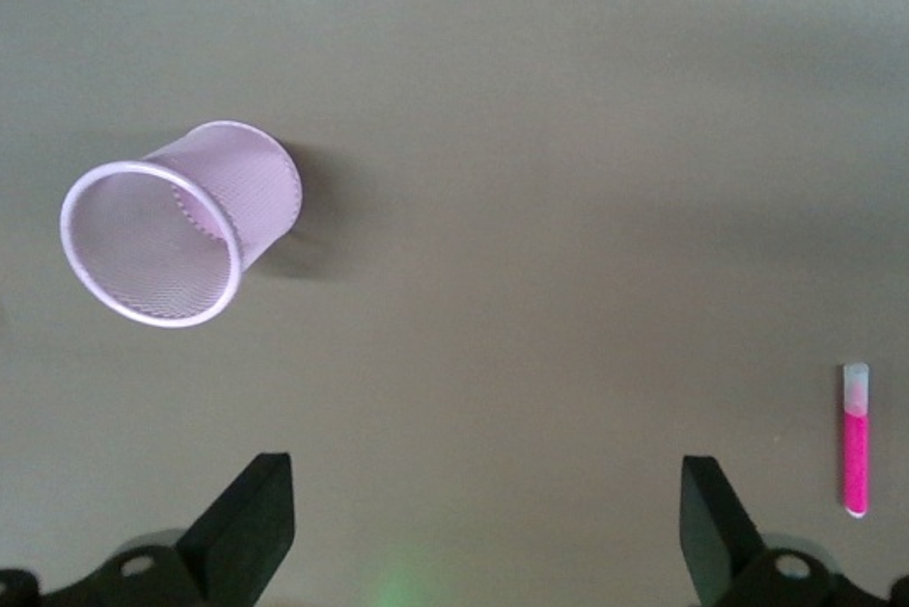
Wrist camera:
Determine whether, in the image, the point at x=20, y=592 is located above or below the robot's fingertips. Below
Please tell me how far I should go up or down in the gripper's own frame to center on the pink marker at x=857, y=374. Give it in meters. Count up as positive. -0.049
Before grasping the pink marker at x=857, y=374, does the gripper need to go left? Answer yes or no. No
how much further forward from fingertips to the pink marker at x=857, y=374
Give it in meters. 0.278
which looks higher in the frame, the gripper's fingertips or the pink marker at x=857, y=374 The pink marker at x=857, y=374
